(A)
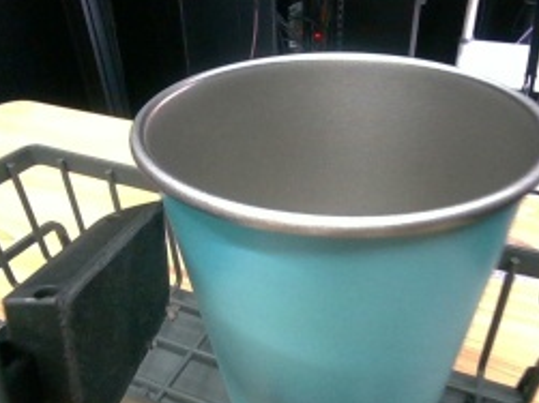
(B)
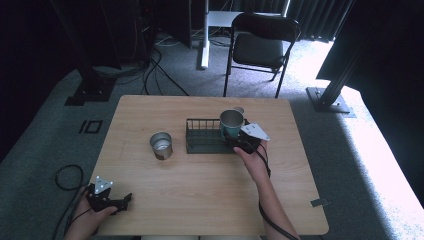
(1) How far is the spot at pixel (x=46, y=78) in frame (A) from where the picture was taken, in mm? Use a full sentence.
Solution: The spot at pixel (x=46, y=78) in frame (A) sits 1419 millimetres from the camera.
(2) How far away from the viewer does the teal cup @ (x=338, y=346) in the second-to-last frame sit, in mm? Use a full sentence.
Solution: Measured from the camera, the teal cup @ (x=338, y=346) in the second-to-last frame is 93 millimetres away.
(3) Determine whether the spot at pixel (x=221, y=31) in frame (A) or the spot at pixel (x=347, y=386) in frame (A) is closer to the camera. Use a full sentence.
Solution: Looking at the spot at pixel (x=221, y=31) in frame (A) and the spot at pixel (x=347, y=386) in frame (A), what sits nearer the lens is the spot at pixel (x=347, y=386) in frame (A).
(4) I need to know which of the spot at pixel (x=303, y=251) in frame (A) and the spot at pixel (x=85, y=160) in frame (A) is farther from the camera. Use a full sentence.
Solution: When the spot at pixel (x=303, y=251) in frame (A) and the spot at pixel (x=85, y=160) in frame (A) are compared by camera distance, the farther is the spot at pixel (x=85, y=160) in frame (A).
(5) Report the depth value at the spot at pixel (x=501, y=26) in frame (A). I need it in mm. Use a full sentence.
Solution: The spot at pixel (x=501, y=26) in frame (A) sits 1660 millimetres from the camera.
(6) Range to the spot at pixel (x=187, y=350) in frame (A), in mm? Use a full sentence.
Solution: The camera sees the spot at pixel (x=187, y=350) in frame (A) at a depth of 221 millimetres.
